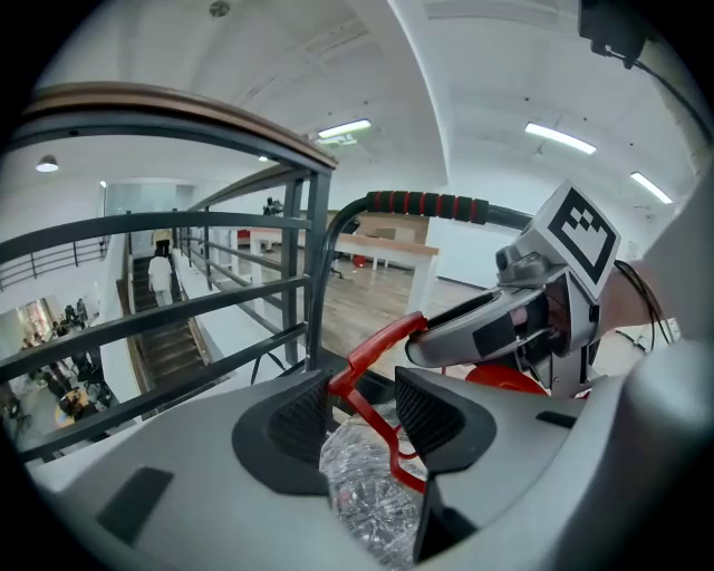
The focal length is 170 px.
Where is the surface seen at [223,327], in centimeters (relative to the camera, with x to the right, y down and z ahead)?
(-137.8, 41.7, 138.8)

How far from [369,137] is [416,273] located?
475.2cm

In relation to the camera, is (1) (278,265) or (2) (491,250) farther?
(2) (491,250)

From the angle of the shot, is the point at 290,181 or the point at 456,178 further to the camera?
the point at 456,178

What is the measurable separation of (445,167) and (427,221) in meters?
1.59

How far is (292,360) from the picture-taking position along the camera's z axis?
2.584 feet

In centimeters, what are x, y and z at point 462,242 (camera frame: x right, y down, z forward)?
(242.2, -104.3, 371.5)

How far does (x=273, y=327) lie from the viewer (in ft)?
2.75

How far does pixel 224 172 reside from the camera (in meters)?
3.79

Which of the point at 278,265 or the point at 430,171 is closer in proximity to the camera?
the point at 278,265

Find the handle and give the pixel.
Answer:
(374, 346)

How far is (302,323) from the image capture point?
60.8 cm

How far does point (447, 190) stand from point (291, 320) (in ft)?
14.04

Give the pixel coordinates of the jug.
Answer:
[363,497]

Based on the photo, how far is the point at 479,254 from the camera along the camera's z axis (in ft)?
11.73

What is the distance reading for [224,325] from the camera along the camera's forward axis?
1413mm

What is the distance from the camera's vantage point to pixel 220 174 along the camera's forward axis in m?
3.71

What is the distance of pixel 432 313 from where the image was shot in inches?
77.40

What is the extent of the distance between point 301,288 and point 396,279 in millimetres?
1993
